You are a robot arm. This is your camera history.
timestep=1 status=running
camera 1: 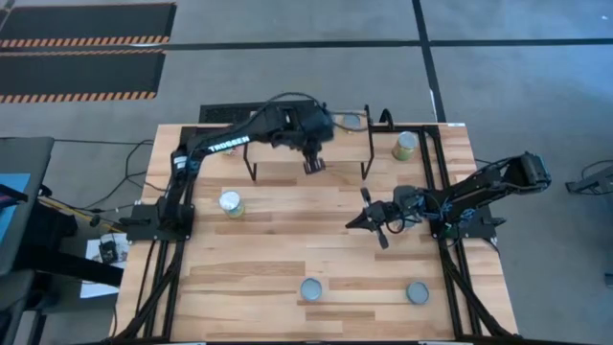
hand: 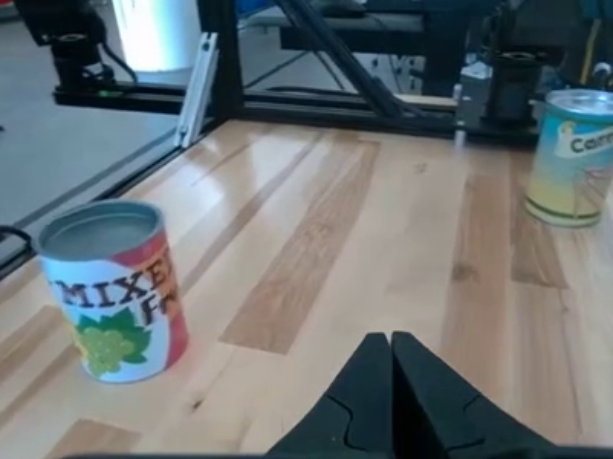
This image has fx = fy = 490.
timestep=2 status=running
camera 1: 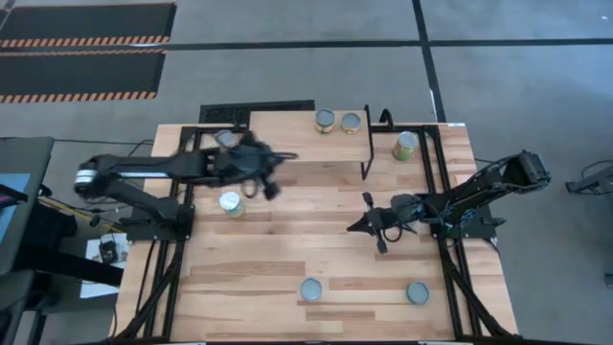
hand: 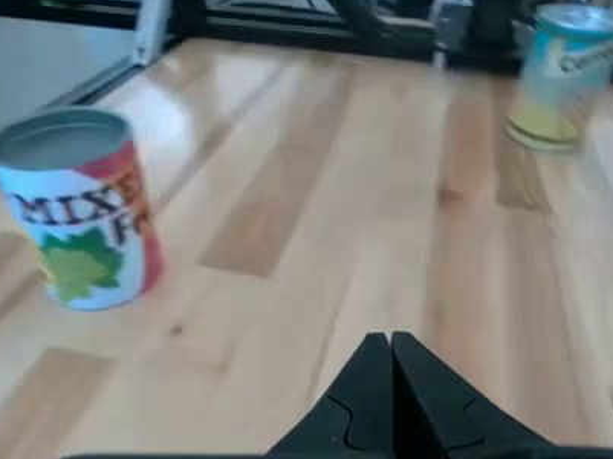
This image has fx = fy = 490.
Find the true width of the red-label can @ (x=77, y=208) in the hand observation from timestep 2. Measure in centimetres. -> About 5.6 centimeters
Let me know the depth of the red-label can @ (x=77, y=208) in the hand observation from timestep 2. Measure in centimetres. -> About 22.0 centimeters
